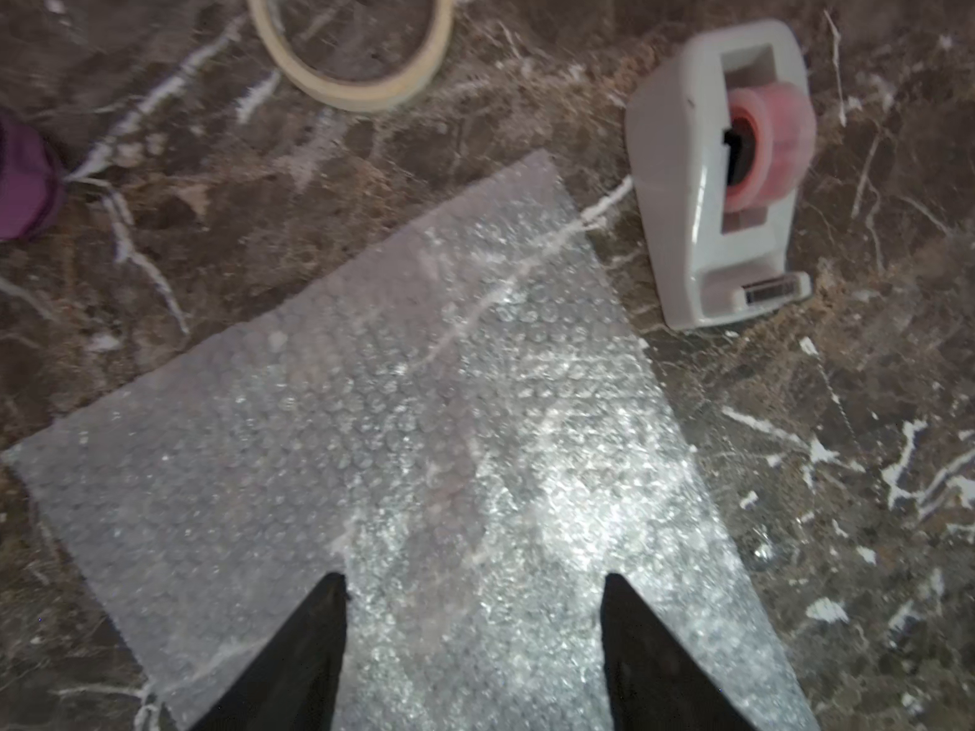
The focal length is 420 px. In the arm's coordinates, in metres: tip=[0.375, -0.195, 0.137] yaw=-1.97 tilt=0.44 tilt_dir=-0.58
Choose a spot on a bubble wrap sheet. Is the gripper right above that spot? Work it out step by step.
Bubble wrap sheet: at (425, 435)
Spot straight below the gripper: (453, 452)
Error right in the picture ≈ -0.014 m
Error up in the picture ≈ 0.008 m
Picture right, in the arm's axes = (cos(yaw), sin(yaw)) = (cos(-1.97), sin(-1.97)) = (-0.389, -0.921)
Picture up, in the arm's axes = (-sin(yaw), cos(yaw)) = (0.921, -0.389)
Move = error right × picture right + error up × picture up = -0.014 × (-0.389, -0.921) + 0.008 × (0.921, -0.389) = (0.013, 0.010) m
New position = tip + move = (0.375, -0.195) + (0.013, 0.010) = (0.388, -0.185) m
Distance to move = √(0.013² + 0.010²) = 0.016 m
Lined up (within 0.02 m)? 0.016 < 0.02, so yes
